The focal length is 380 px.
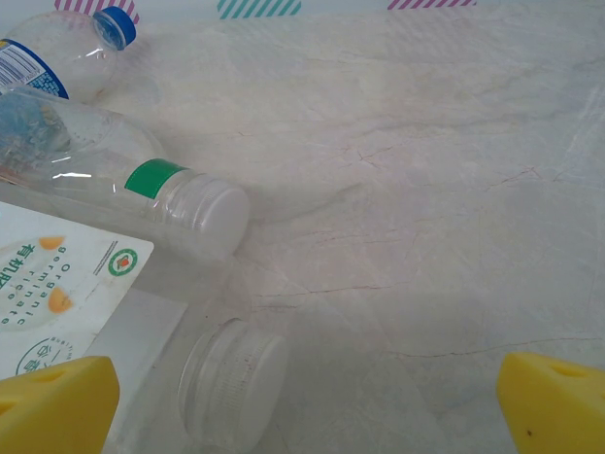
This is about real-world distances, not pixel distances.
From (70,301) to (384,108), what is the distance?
0.23 meters

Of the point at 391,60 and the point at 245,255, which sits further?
the point at 391,60

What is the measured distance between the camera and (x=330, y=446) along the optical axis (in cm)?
14.0

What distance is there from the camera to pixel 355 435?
5.58 inches

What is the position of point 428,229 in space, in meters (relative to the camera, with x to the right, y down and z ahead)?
(0.066, 0.002, 0.200)

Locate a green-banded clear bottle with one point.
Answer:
(140,191)

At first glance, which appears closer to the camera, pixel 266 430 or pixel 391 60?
pixel 266 430

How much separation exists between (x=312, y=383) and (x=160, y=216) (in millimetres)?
95

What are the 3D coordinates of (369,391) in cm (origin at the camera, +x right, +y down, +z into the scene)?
(2.7, 6.6, 15.2)

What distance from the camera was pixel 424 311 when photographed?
0.17m

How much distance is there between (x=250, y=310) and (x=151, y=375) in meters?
0.05

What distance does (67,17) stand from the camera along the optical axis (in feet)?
0.98

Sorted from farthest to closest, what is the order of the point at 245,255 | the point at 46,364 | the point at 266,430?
1. the point at 245,255
2. the point at 266,430
3. the point at 46,364

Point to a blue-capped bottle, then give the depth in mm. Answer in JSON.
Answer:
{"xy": [62, 54], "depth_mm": 290}

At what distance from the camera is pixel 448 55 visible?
31.2 centimetres

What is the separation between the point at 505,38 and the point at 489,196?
7.54 inches

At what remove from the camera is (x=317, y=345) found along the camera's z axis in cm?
16.5

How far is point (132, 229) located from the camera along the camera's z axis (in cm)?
15.4

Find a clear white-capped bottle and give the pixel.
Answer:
[232,385]

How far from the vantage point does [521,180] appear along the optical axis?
0.713ft
